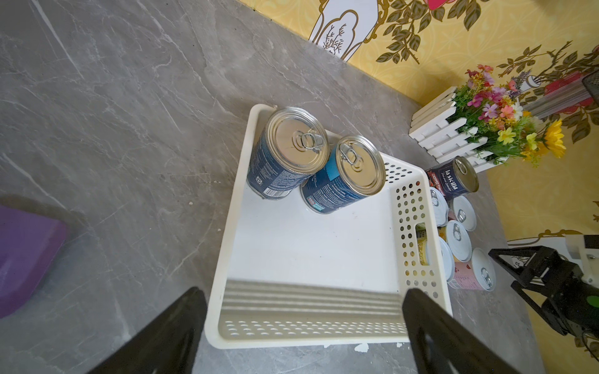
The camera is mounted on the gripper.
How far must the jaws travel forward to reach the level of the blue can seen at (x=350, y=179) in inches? 7.1 inches more.
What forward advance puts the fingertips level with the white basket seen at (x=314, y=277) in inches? 6.4 inches ahead.
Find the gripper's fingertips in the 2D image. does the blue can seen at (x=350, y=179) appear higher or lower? The blue can seen at (x=350, y=179) is higher in the 2D image.
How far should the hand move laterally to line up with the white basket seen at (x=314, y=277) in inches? Close to 0.9 inches right.
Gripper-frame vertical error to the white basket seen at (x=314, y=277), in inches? Go 7.1 inches down.
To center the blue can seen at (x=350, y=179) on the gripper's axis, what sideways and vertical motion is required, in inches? It's 2.5 inches right and 1.3 inches down.
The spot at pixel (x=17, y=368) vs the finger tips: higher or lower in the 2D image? In the 2D image, the spot at pixel (x=17, y=368) appears lower than the finger tips.
